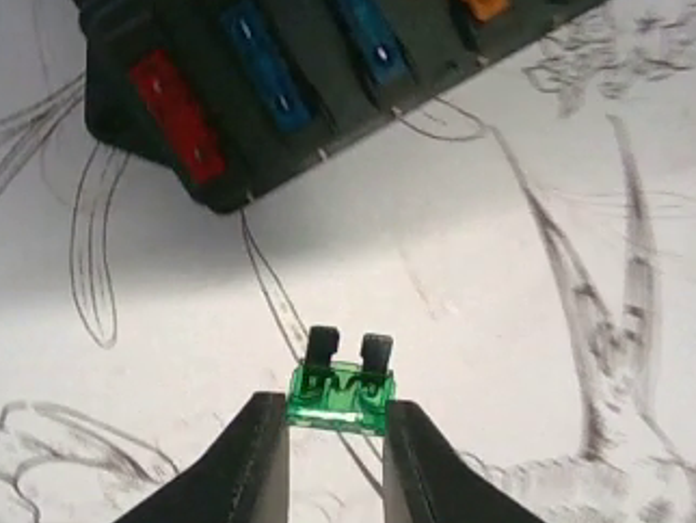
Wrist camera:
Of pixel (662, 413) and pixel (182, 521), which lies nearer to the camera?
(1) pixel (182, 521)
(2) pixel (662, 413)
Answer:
1
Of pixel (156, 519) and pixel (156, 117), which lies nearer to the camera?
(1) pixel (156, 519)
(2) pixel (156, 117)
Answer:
1
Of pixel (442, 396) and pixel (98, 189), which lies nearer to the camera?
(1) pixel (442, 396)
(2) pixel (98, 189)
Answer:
2
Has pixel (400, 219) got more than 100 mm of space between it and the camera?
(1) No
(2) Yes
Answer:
2
